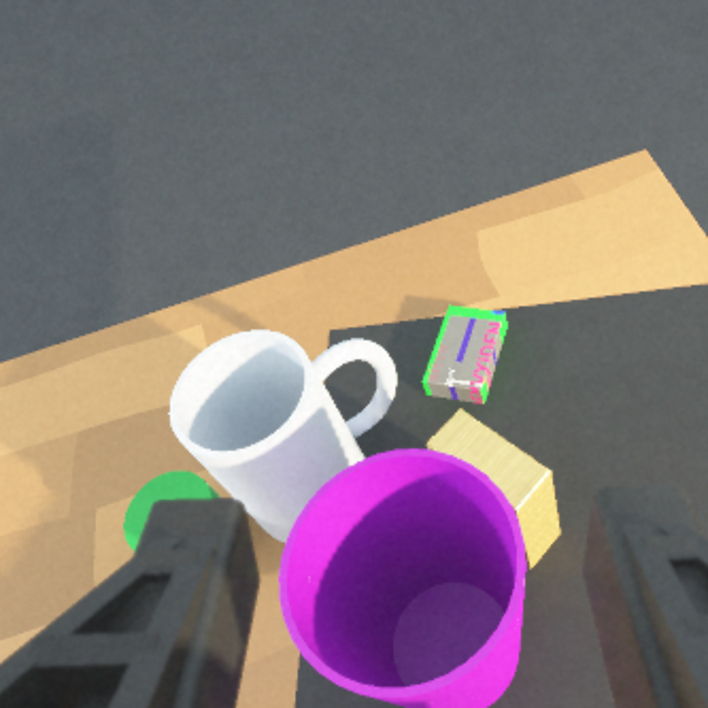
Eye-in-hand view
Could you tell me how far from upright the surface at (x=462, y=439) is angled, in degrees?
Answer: Roughly 90°
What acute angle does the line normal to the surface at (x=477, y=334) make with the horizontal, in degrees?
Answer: Roughly 90°
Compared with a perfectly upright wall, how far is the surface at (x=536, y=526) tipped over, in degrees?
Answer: Roughly 0°
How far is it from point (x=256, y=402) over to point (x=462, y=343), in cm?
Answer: Roughly 12 centimeters
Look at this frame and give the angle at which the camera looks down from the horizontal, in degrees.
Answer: Roughly 51°
